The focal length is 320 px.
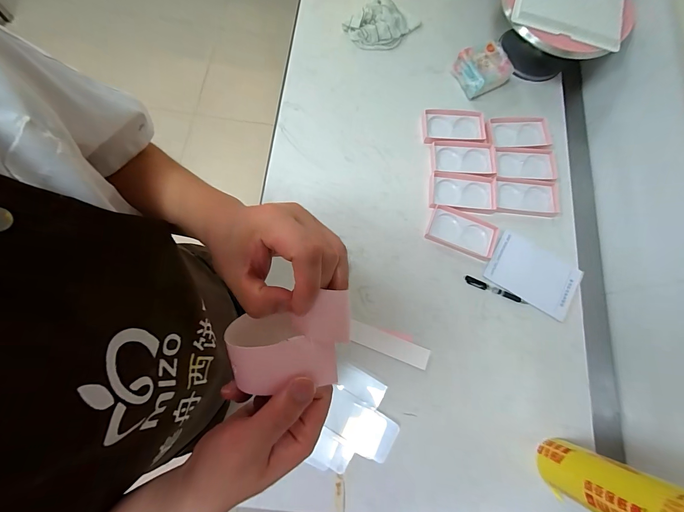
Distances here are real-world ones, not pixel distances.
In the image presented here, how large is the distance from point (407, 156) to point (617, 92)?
2.078 ft

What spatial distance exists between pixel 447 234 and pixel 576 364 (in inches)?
14.58

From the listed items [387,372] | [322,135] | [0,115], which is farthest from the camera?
[322,135]

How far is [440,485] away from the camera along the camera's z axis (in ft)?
1.907

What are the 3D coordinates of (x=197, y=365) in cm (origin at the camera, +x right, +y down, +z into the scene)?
(-15.3, 11.6, 33.4)

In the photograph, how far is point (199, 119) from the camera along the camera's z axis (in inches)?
73.99

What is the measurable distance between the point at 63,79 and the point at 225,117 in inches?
72.96

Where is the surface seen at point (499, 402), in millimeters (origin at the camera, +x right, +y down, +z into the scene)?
(307, 286, 614)

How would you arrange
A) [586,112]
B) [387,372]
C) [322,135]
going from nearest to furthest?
[387,372] < [322,135] < [586,112]

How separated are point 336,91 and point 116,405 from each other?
79.1 centimetres

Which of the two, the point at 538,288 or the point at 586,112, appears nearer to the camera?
the point at 538,288

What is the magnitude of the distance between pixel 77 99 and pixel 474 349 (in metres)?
0.692

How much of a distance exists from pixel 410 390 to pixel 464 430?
0.410 feet

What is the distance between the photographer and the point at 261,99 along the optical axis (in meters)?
1.823

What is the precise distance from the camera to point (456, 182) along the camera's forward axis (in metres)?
0.725

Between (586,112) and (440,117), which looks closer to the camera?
(440,117)

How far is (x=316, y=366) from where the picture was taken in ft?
0.777

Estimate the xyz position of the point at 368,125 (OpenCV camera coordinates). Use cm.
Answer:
(6.6, -32.3, 78.3)

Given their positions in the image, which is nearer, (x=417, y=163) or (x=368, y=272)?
(x=368, y=272)

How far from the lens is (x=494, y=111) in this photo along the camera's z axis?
83.6 centimetres

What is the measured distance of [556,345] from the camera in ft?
2.154

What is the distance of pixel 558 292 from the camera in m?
0.684

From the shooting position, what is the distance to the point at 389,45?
82.5cm
